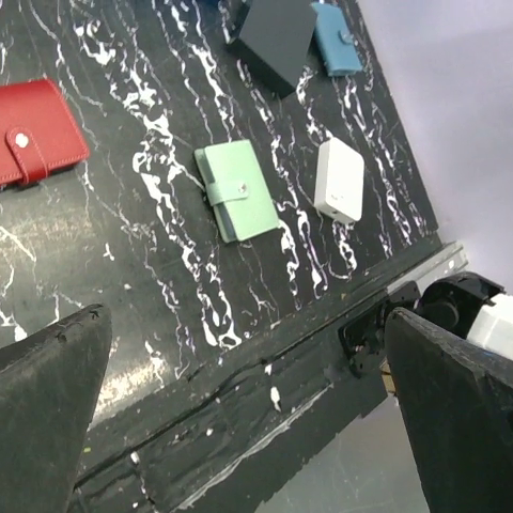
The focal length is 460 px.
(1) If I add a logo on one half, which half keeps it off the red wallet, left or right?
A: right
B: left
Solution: A
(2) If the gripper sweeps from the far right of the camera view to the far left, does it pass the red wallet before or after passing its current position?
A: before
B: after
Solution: B
